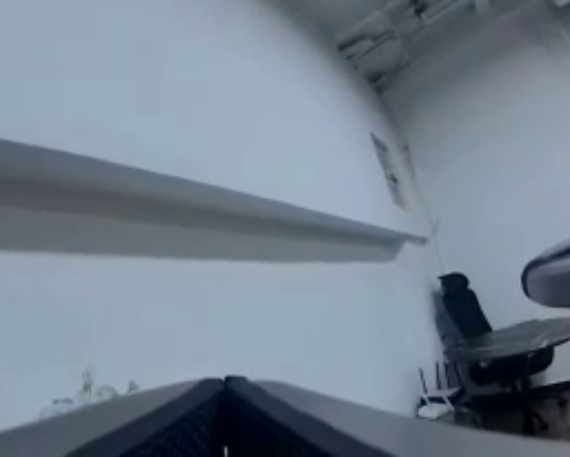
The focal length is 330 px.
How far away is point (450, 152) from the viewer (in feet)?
9.248

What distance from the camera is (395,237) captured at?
2.230 metres

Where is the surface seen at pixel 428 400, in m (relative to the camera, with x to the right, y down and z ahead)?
(0.926, 1.066, 1.980)

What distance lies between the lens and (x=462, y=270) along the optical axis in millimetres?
2677

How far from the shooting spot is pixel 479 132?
267.0 cm

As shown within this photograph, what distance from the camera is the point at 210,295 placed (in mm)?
933

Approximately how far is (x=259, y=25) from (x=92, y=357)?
158.1 centimetres

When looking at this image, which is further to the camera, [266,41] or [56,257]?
[266,41]

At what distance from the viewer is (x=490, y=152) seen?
2.610 metres

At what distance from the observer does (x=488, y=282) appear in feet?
8.349

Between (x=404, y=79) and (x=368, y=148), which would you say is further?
(x=404, y=79)

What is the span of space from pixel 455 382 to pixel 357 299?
126.0 centimetres

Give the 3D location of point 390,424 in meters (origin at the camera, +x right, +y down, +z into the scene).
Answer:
(0.027, 0.048, 0.077)

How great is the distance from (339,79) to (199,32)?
56.64 inches

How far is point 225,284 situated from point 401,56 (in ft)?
9.522

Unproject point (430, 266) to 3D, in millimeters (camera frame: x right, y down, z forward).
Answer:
(1212, 315, 2762)

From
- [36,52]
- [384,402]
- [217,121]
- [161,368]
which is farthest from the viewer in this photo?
[384,402]

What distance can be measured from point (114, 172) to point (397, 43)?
2.891 m

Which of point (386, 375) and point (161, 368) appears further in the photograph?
point (386, 375)

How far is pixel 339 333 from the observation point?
1.454 metres

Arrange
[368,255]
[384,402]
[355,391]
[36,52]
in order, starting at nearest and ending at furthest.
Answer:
1. [36,52]
2. [355,391]
3. [384,402]
4. [368,255]

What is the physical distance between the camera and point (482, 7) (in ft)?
8.351

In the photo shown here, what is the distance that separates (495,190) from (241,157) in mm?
2422
